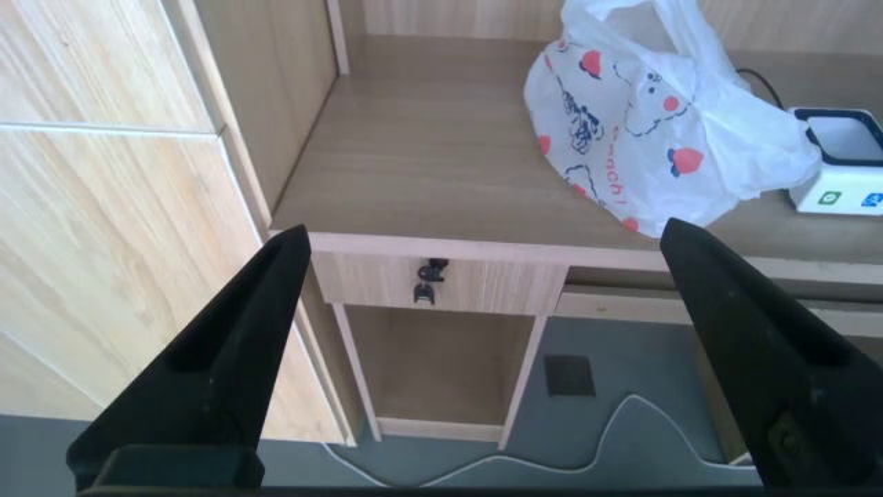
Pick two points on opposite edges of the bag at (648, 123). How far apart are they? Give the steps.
True size ≈ 16.7 cm
Endpoints: (577, 187), (726, 55)
Size in pixels = √((726 − 577)² + (187 − 55)²) = 199 px
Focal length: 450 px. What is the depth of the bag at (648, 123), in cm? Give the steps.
Distance from the camera = focal length × true size ÷ size in pixels = 450 × 16.7 ÷ 199 = 37.8 cm
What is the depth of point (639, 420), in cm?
100.1
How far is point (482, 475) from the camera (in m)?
0.94
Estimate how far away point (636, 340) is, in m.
1.11
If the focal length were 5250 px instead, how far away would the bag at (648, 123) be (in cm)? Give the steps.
Distance from the camera = focal length × true size ÷ size in pixels = 5250 × 16.7 ÷ 199 = 440.6 cm
